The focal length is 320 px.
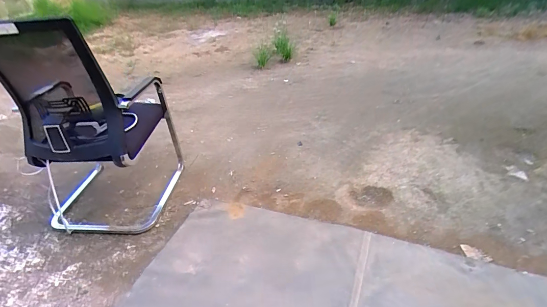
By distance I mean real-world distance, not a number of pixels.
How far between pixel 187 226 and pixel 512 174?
1.581m

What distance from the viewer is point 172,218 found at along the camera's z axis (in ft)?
5.138

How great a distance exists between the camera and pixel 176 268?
4.345 feet

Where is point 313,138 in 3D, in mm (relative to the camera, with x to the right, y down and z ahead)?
(236, -92, 1985)

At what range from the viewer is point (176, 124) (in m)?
2.423

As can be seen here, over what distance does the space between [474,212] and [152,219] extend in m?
1.460

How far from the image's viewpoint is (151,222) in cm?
151.8

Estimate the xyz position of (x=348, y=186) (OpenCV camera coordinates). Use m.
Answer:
(0.365, 0.163, 1.624)

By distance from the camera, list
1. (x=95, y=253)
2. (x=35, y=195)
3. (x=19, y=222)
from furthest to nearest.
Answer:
(x=35, y=195) > (x=19, y=222) > (x=95, y=253)

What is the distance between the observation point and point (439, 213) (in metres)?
1.475

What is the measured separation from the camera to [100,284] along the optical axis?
1269 mm

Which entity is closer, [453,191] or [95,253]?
[95,253]

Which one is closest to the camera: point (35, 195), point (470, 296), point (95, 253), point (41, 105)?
point (470, 296)

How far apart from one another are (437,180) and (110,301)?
1.553 m

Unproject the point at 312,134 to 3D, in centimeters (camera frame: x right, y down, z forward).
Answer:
(23.4, -11.9, 202.3)

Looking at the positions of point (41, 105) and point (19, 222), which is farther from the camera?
point (19, 222)

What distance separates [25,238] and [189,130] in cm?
118.4

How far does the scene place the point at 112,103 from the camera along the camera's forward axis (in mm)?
1368

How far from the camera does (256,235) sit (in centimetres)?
143.7

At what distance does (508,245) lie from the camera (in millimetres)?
1323

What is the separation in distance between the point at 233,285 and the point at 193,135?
1.303 meters

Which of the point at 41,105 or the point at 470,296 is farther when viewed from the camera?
the point at 41,105

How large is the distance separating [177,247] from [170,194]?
0.374 metres
